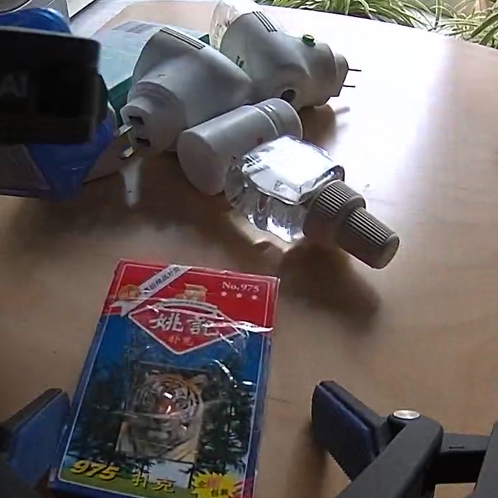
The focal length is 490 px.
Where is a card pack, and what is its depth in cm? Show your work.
Pixel: (165, 420)
Edge pixels: (80, 378), (263, 402)
Size in the image = √((263 − 80)² + (402 − 378)²) = 185 px
Physical size ≈ 5.7 cm
Depth = focal length × physical size ÷ size in the image = 490 × 5.7 ÷ 185 = 15.1 cm
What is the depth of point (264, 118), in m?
0.220
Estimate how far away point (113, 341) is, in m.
0.157
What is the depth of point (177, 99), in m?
0.217
